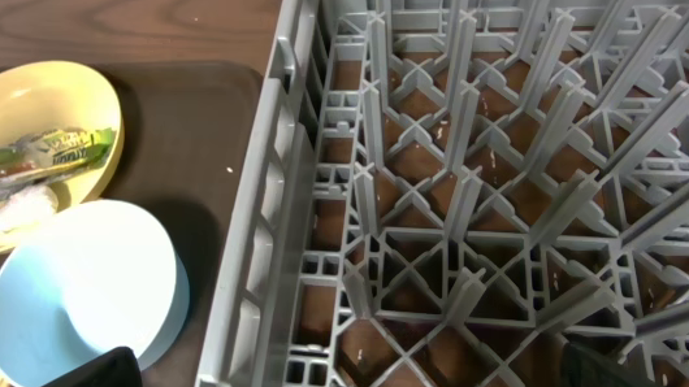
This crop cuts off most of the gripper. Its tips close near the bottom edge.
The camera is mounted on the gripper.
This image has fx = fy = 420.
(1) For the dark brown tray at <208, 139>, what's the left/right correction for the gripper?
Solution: 10.9 centimetres left.
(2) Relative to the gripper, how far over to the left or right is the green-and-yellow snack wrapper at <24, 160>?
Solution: 25.3 centimetres left.
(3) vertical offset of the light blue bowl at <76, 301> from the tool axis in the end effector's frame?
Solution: 9.6 centimetres down.
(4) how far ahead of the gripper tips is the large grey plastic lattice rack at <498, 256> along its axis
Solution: 16.5 centimetres.
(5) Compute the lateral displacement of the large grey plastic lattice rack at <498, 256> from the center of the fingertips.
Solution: 10.0 centimetres right.
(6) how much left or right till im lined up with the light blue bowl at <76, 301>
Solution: 18.4 centimetres left.
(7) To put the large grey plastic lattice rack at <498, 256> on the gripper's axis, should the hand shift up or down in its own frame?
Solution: Down.
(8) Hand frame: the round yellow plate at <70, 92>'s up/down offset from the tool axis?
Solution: 2.6 centimetres up.
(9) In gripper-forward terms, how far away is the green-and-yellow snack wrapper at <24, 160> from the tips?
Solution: 25.2 centimetres.
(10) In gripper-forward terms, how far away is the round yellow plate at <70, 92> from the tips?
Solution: 31.3 centimetres.
